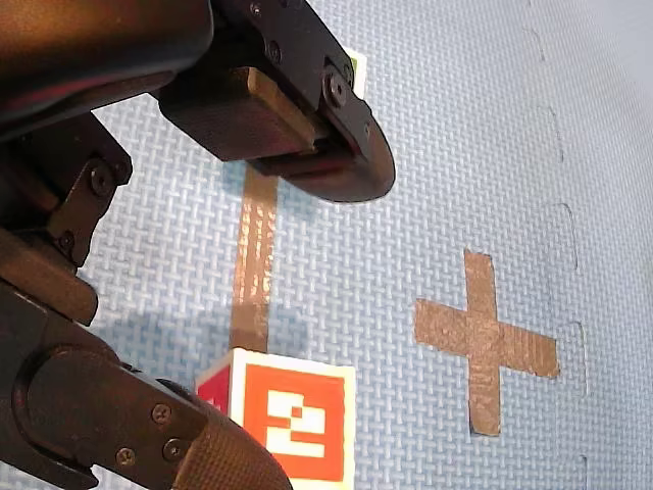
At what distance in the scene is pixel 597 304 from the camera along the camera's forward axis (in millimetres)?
282

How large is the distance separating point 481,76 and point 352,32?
71 millimetres

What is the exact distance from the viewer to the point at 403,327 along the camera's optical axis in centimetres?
23.9

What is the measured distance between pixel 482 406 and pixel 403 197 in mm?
84

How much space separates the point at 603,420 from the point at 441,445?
0.091 metres

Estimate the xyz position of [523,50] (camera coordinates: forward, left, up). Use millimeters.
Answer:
(332, -134, 125)

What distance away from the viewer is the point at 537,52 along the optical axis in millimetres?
337

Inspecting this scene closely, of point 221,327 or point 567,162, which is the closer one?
point 221,327

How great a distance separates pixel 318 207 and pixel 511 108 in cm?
13.1

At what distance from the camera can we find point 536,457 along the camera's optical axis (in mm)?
243

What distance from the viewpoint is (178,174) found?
0.223 m

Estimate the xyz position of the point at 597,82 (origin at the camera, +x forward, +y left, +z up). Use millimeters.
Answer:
(357, -194, 120)

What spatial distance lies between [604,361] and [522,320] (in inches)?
2.09

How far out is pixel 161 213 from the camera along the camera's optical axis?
0.216m

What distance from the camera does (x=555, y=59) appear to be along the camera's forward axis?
34.3cm

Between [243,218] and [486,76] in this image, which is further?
[486,76]

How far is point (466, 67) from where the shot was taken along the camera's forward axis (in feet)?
0.987

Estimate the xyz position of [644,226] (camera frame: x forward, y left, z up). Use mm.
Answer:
(322, -200, 29)

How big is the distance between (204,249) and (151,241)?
0.057 feet

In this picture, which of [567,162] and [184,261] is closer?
[184,261]

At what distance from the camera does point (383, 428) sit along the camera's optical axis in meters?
0.222
